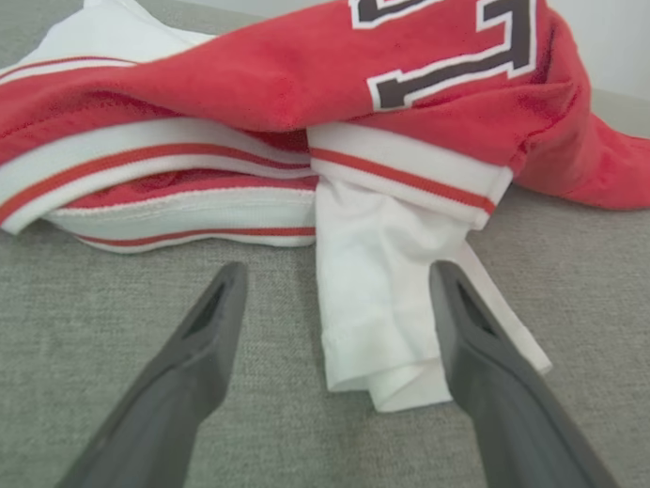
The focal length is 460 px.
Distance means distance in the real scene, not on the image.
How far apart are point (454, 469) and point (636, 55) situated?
2.366ft

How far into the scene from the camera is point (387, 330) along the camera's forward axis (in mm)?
133

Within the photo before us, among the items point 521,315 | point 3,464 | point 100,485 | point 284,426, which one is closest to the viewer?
point 100,485

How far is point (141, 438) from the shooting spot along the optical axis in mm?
66

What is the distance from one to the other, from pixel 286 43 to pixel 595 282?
0.174m

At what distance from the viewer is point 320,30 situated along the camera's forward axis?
139mm

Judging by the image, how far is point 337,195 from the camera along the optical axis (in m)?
0.150

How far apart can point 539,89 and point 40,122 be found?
14.5 centimetres

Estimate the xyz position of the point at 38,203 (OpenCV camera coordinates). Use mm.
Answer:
(-80, -11, 126)

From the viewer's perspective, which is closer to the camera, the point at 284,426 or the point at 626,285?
the point at 284,426

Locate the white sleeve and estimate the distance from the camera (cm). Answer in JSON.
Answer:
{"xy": [379, 300], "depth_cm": 13.7}

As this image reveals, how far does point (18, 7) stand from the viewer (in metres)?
0.243

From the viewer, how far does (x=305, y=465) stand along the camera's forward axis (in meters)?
0.118

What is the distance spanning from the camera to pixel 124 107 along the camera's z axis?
0.134 m

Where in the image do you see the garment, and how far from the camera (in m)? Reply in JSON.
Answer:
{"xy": [257, 84], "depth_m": 0.132}

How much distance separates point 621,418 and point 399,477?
9.5cm

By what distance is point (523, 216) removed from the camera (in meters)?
0.228

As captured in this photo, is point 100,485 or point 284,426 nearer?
point 100,485

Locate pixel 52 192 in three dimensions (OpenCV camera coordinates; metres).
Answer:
(-0.076, -0.014, 0.127)
